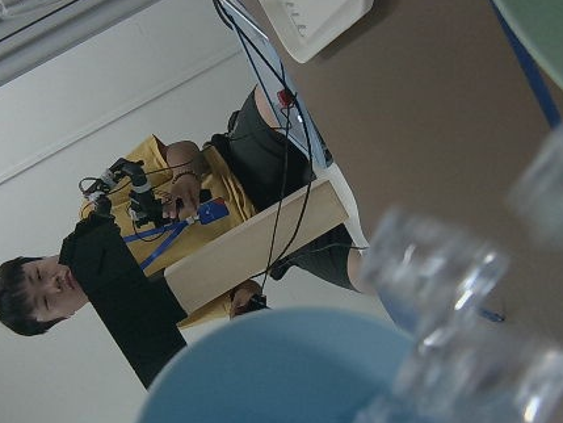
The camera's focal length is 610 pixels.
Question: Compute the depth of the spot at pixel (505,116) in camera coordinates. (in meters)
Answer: 0.30 meters.

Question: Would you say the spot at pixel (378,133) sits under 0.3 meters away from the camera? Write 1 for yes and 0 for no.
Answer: 0

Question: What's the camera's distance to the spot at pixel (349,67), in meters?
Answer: 0.46 meters.

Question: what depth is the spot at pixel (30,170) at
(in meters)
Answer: 2.37 meters.

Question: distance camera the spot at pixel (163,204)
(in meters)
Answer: 1.42 meters.

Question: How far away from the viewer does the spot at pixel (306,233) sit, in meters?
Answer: 1.26 meters.

